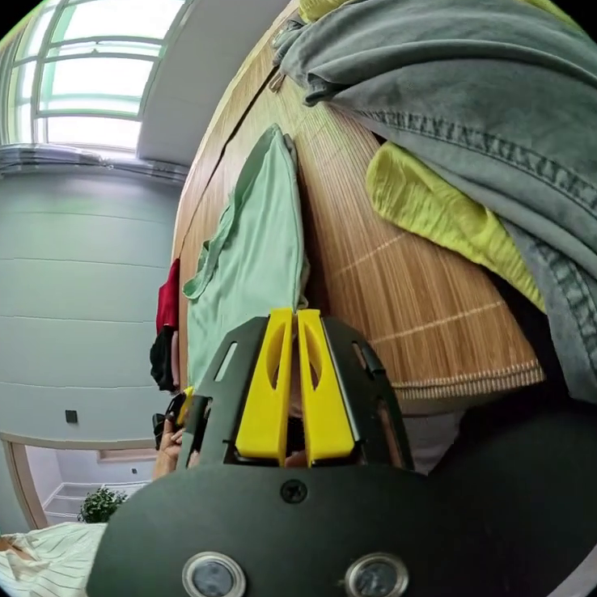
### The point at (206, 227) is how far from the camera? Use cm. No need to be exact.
75

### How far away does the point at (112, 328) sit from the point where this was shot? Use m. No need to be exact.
1.70

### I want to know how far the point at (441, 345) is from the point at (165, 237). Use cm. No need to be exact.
289

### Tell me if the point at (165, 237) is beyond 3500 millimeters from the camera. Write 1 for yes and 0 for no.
0

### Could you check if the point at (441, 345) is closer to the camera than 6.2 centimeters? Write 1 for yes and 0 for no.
0

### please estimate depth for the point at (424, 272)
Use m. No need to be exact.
0.15

